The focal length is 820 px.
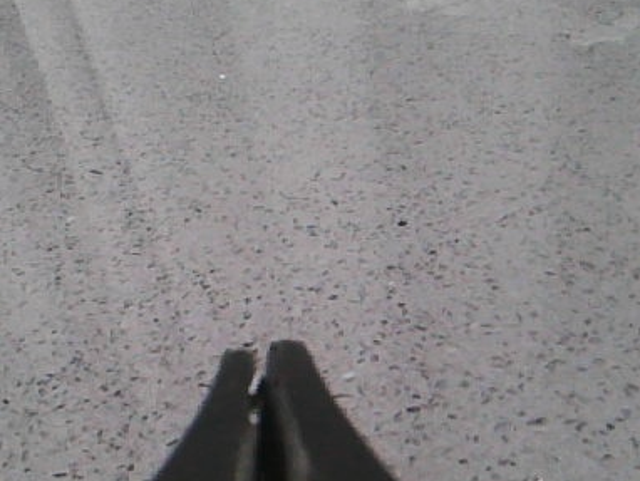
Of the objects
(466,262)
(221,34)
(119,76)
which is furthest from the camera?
(221,34)

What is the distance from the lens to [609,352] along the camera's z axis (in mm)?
225

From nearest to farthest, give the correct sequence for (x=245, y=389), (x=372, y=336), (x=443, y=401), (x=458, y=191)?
(x=245, y=389)
(x=443, y=401)
(x=372, y=336)
(x=458, y=191)

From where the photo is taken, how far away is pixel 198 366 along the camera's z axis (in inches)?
9.16

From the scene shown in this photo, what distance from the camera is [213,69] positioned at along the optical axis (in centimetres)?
41.4

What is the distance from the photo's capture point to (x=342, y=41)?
428 mm

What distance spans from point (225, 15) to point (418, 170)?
223 mm

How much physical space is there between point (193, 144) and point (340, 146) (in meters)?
0.064

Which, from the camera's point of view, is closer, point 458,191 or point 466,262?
point 466,262

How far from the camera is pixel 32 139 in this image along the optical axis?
36.5cm

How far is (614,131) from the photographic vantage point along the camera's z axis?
32.0 cm

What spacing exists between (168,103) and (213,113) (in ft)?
0.092

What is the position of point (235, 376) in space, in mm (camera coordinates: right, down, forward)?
(-11, 17, 104)

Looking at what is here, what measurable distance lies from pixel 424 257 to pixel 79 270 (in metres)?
0.116

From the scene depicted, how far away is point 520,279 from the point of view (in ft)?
0.829

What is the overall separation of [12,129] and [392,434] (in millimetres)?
253

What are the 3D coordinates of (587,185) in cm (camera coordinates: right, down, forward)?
(9.2, -1.9, 29.1)

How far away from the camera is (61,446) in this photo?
21.2 cm

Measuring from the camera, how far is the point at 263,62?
413 millimetres

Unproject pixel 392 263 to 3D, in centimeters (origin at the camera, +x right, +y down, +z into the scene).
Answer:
(2.3, 0.7, 26.3)

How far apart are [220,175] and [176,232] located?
1.60 inches

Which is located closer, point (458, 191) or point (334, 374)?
point (334, 374)

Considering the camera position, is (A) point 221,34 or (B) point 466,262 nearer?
(B) point 466,262
